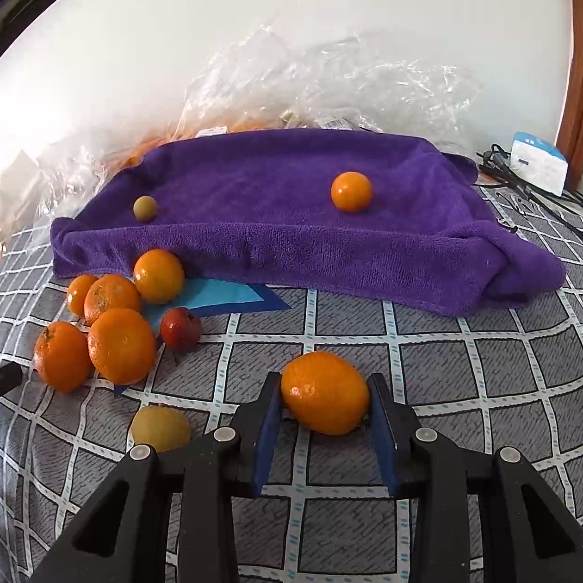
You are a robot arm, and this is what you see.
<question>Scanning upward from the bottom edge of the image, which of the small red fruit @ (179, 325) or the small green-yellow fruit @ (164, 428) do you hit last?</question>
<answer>the small red fruit</answer>
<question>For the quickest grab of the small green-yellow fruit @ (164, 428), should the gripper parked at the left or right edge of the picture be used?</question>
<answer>left</answer>
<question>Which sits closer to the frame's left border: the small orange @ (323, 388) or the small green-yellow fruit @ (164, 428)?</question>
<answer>the small green-yellow fruit</answer>
